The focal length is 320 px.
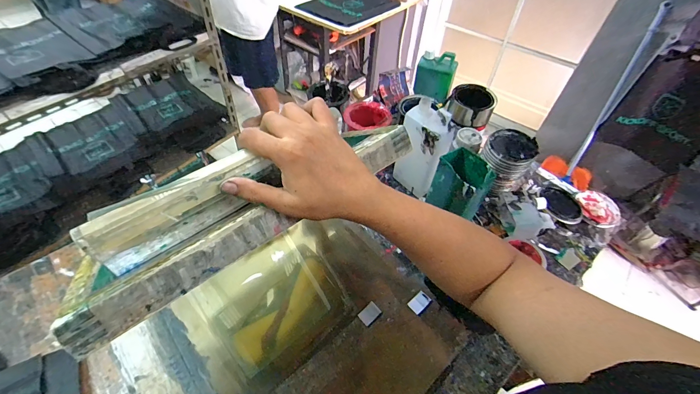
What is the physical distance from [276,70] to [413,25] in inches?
37.98

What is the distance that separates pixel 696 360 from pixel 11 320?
92.4 cm

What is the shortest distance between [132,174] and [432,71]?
1.182 m

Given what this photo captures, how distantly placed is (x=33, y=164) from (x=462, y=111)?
1635 mm

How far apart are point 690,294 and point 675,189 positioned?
55.1 centimetres

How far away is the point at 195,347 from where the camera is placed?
560mm

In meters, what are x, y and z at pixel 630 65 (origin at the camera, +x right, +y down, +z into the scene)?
(1.276, -0.597, 1.457)

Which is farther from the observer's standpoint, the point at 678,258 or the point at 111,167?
the point at 678,258

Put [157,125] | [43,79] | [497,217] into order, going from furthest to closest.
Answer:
[157,125] > [43,79] > [497,217]

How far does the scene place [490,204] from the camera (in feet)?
2.489

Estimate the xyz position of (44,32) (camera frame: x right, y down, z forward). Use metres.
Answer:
(-1.127, -0.606, 1.182)

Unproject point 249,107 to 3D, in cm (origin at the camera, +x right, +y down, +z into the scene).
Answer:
(-75.1, -67.0, 238.7)

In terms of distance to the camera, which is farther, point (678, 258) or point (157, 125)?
point (678, 258)

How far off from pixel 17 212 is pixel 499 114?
8.825 ft

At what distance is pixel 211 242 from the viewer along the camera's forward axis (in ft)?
0.997

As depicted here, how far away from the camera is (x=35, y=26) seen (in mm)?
1222

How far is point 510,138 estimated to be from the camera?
2.275ft

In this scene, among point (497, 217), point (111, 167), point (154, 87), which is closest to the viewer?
point (497, 217)

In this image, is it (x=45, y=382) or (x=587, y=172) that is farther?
(x=587, y=172)

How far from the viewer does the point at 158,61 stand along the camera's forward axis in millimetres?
1112

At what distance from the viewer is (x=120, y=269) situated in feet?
0.960

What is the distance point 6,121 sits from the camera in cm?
89.1

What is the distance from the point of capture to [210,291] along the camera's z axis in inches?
24.30
